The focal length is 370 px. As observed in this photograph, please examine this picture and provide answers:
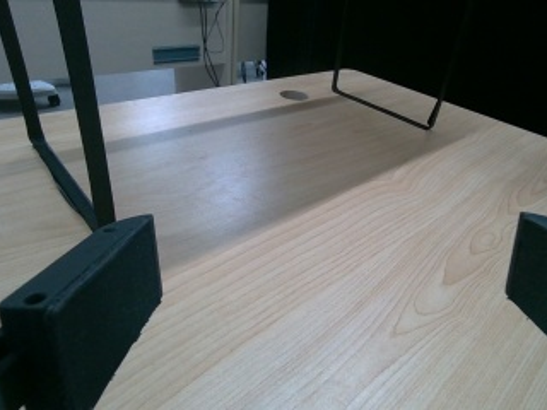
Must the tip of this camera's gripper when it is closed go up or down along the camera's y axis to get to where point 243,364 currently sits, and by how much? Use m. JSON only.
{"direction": "down", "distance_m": 0.100}

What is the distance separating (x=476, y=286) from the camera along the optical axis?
1.083ft

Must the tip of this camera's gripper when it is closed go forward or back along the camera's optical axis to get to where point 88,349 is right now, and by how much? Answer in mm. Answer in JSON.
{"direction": "back", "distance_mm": 49}

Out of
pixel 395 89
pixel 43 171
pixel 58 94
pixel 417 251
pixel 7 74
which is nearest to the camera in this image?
pixel 417 251

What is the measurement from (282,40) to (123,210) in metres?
1.496

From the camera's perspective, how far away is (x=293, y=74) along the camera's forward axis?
66.27 inches

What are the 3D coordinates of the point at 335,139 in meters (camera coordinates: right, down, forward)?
(0.100, -0.105, 0.588)

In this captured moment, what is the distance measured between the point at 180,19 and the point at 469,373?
5.776 ft

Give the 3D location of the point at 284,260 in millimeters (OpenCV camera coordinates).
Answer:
(11, 51, 342)

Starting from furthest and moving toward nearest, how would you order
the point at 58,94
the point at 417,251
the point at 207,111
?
the point at 58,94
the point at 207,111
the point at 417,251

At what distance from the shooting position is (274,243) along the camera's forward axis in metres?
0.362

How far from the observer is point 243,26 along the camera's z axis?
1798mm

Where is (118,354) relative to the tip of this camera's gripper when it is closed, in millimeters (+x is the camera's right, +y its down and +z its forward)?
(-46, 21, -39)

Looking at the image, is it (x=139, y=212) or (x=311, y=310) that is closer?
(x=311, y=310)

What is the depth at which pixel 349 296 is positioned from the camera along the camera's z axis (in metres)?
0.310

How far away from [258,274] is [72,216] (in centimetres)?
19.6

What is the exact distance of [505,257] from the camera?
1.206 feet

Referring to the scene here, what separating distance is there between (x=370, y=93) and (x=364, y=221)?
0.510 metres

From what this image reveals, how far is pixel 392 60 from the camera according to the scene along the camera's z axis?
47.74 inches

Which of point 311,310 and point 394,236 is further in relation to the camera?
point 394,236

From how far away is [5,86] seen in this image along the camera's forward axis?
1.780 m

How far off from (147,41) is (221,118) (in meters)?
1.239

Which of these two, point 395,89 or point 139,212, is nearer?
point 139,212

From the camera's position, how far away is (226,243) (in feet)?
1.171

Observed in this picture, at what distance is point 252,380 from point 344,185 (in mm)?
285

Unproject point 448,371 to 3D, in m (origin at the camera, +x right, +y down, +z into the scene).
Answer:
(0.125, 0.119, 0.256)

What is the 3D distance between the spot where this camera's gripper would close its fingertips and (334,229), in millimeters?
280
